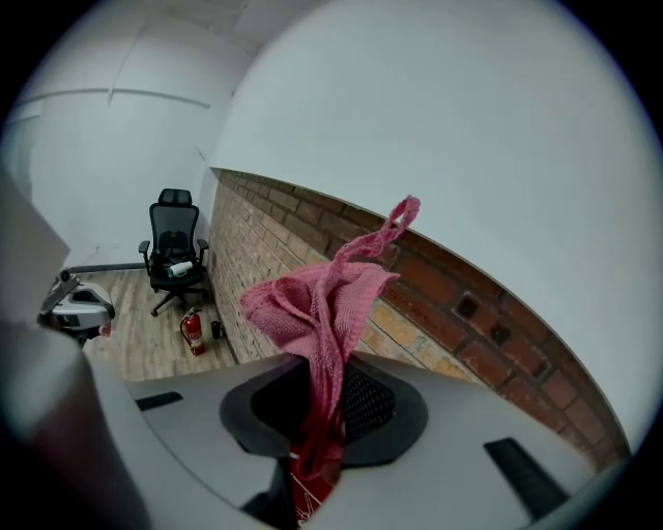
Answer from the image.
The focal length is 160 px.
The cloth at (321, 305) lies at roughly 81 mm from the camera.
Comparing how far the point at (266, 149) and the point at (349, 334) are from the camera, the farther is the point at (266, 149).
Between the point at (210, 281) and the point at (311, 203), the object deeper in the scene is the point at (210, 281).
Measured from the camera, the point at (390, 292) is 301 mm away.
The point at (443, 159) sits 121 mm from the camera.
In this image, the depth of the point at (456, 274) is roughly 221 mm.
